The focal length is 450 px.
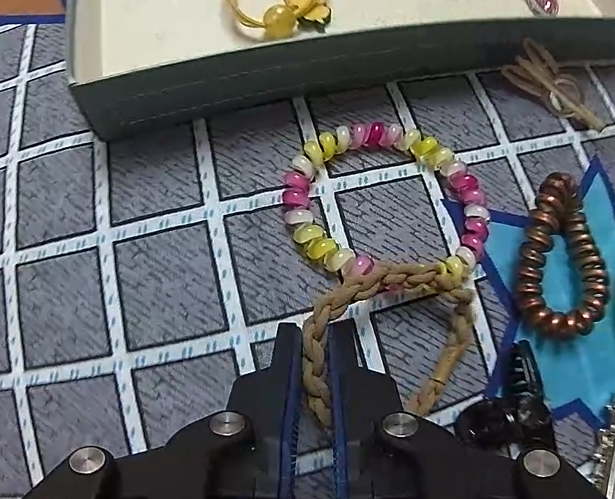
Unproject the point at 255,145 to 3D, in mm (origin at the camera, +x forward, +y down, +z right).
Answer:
(158, -37, -19)

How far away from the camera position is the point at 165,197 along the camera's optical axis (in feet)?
0.489

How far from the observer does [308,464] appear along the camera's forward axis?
12.6 cm

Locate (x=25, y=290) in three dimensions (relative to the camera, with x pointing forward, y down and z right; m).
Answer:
(0.135, 0.016, -0.098)

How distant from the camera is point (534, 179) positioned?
16.4cm

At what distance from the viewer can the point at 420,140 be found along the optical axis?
0.527ft

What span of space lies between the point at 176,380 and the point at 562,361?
0.433 ft

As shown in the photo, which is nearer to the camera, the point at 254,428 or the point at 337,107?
the point at 254,428

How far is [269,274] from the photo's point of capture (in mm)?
144

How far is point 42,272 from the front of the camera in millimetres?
137

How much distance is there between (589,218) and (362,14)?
13.2 cm

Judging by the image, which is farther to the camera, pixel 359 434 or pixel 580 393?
pixel 580 393

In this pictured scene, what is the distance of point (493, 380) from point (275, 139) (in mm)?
114

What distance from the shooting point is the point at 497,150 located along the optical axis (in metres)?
0.166

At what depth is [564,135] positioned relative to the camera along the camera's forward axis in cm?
17.3

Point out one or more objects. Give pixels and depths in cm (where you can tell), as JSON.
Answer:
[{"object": "tray", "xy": [345, 78], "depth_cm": 16.1}, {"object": "braided bracelet", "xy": [389, 328]}]

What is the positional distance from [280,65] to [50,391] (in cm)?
13.3
